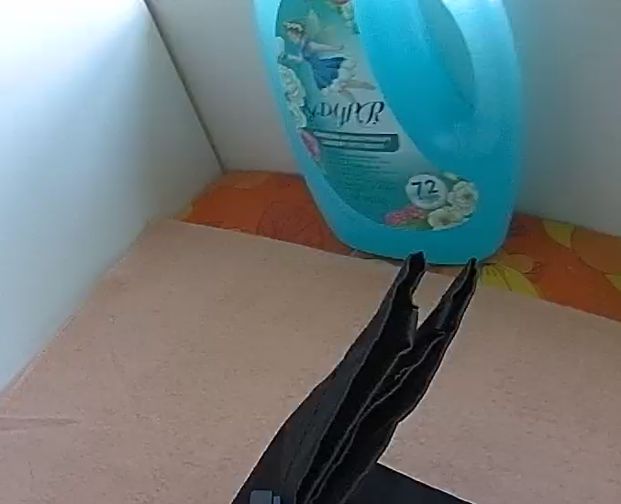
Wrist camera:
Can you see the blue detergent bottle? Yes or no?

yes

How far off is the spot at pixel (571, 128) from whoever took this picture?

Its depth is about 13.7 in.

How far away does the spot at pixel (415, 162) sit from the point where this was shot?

Maybe 13.8 in.

